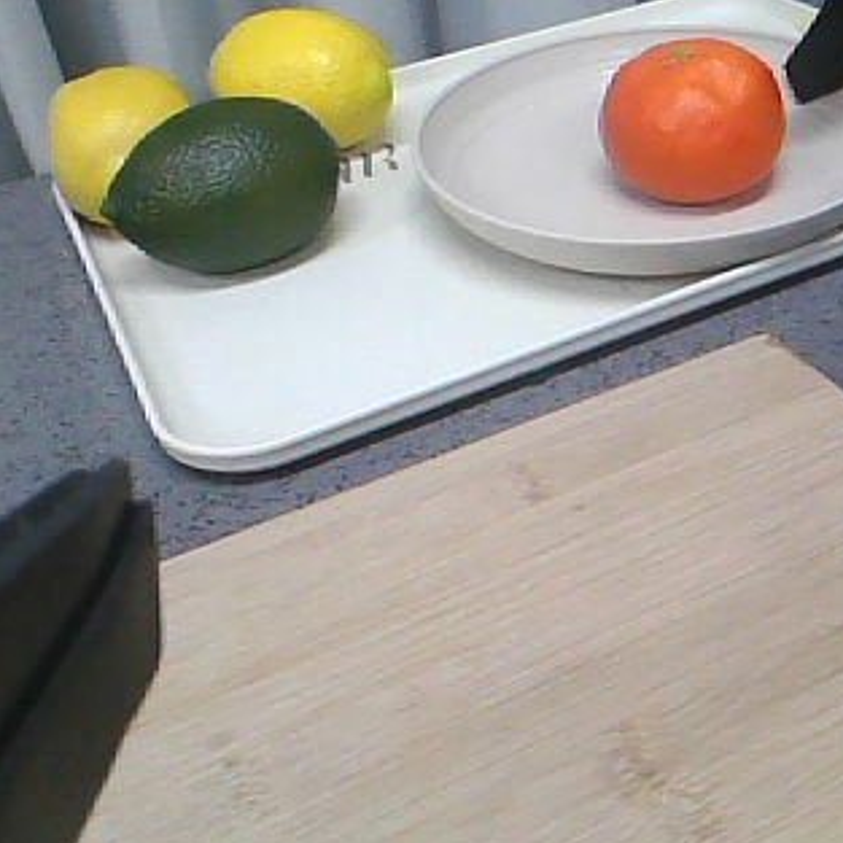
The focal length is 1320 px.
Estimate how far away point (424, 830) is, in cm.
27.3
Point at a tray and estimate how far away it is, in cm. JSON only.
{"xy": [270, 367], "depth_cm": 45.0}
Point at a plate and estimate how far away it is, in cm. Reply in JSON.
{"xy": [510, 152], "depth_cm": 58.7}
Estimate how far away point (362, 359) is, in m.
0.450
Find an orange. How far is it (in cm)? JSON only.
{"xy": [696, 117], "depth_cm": 48.2}
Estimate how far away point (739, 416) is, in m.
0.384
